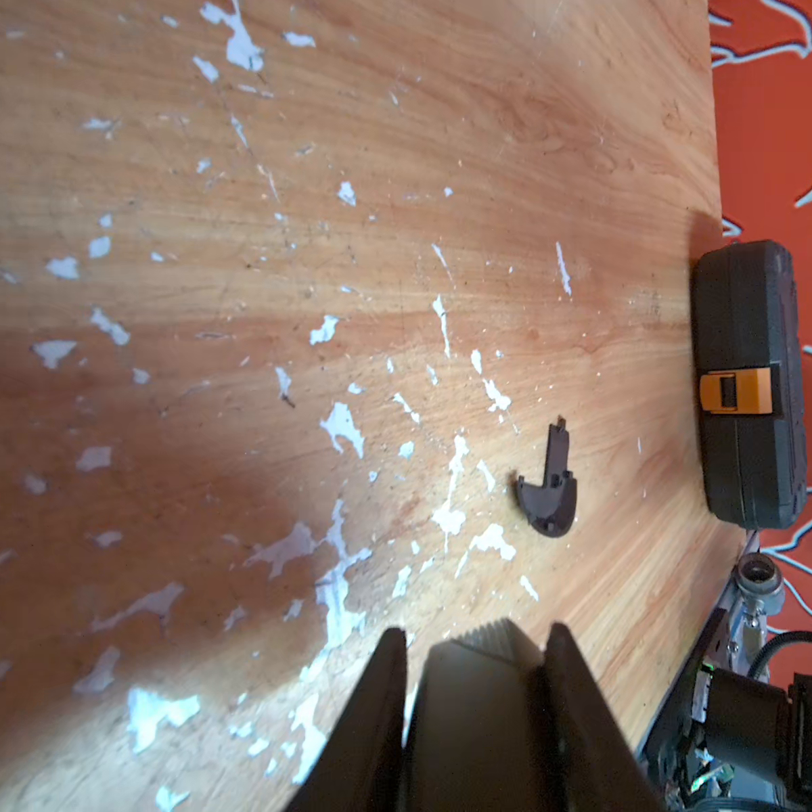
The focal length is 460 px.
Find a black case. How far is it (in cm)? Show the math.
Location: (742, 280)
Edges: (740, 244), (759, 528)
Apparent size = sqrt((759 - 740)**2 + (528 - 244)**2) = 285 px
True size ~ 24.0 cm
Distance from the camera = focal length * true size / apparent size = 460 * 24.0 / 285 = 38.7 cm
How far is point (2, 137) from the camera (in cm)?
9.1
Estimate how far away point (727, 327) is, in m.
0.406
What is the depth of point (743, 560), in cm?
53.1
